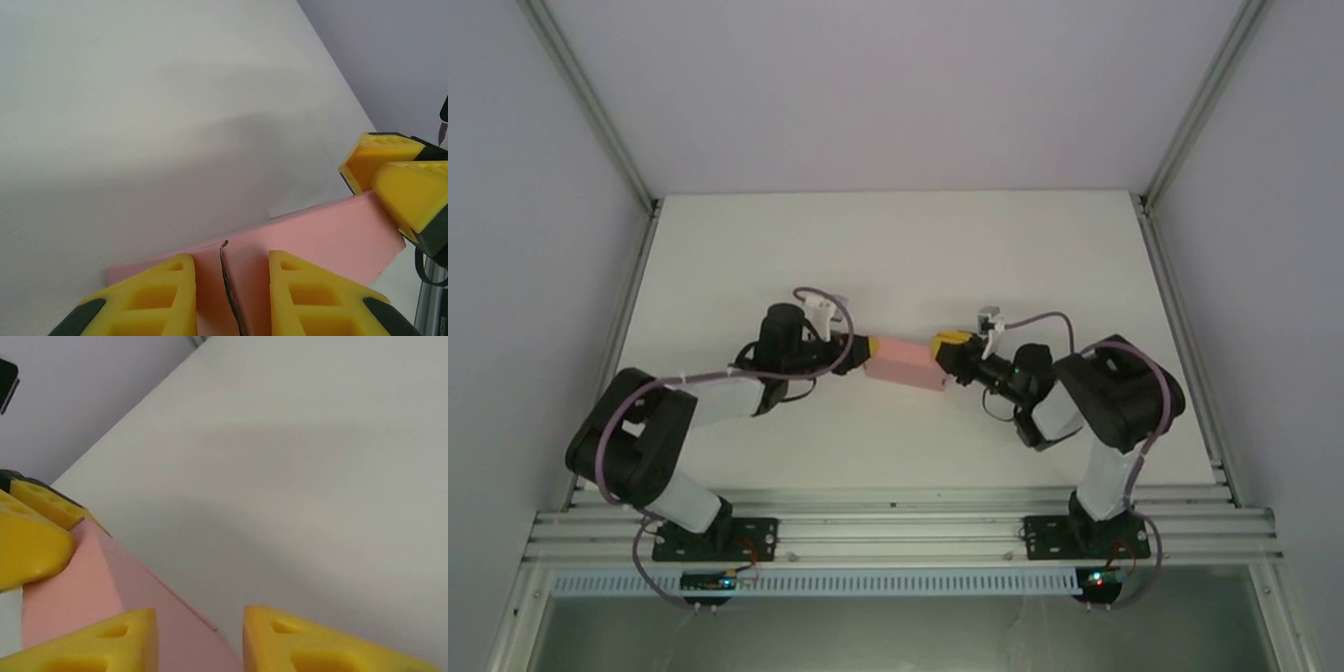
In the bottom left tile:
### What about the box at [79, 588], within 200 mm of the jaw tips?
yep

